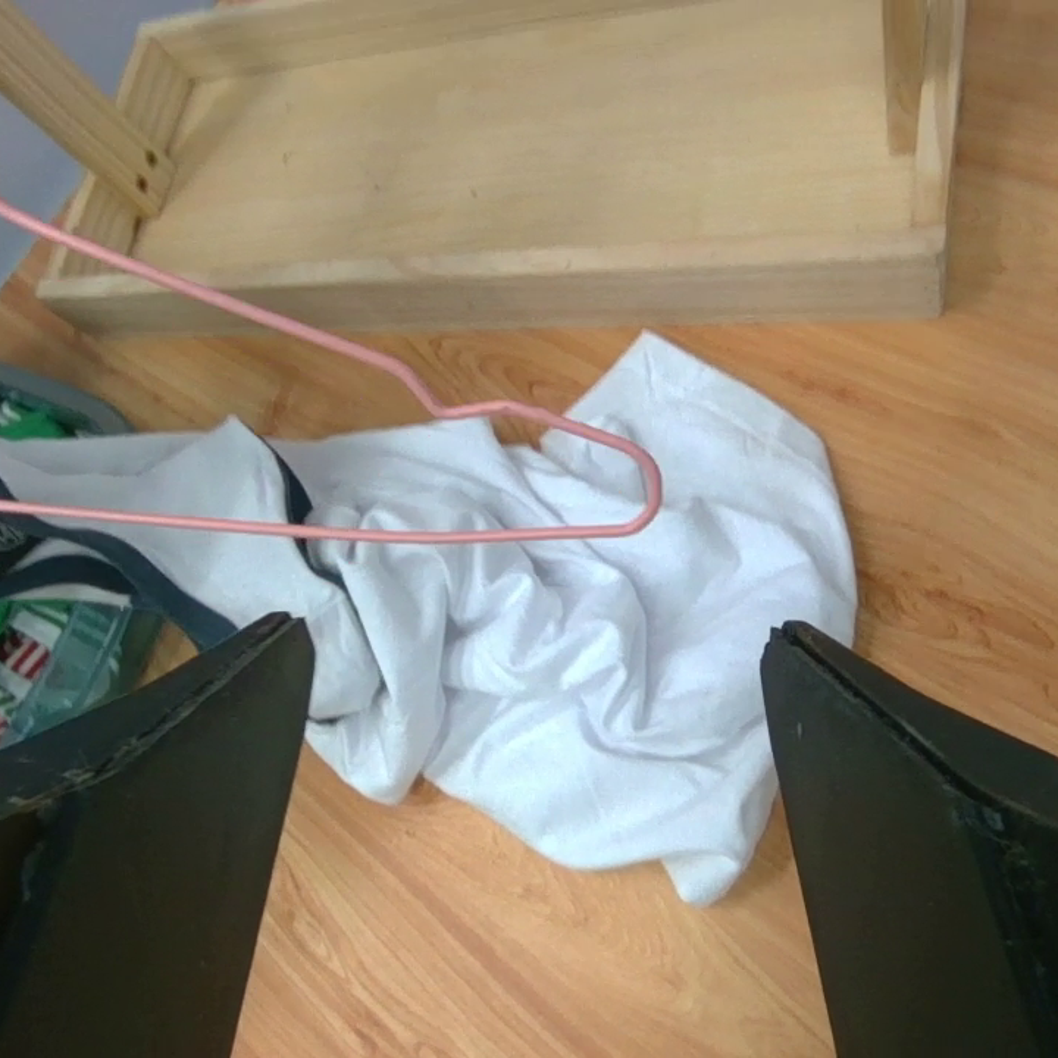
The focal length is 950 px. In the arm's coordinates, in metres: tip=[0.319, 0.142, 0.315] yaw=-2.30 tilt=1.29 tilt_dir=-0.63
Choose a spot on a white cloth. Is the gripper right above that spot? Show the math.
White cloth: pixel (538, 666)
Spot straight below the gripper: (768, 817)
Gap right in the picture ≈ -0.085 m
Gap up in the picture ≈ 0.061 m
Picture right, in the arm's axes = (cos(yaw), sin(yaw)) = (cos(-2.30), sin(-2.30)) = (-0.666, -0.746)
Picture up, in the arm's axes = (-sin(yaw), cos(yaw)) = (0.746, -0.666)
Move = gap right × picture right + gap up × picture up = -0.085 × (-0.666, -0.746) + 0.061 × (0.746, -0.666) = (0.102, 0.023) m
Target = tip + move = (0.319, 0.142) + (0.102, 0.023) = (0.421, 0.165) m
Length of the move = √(0.102² + 0.023²) = 0.105 m
Lined up (within 0.02 m)? 0.105 ≥ 0.02, so no
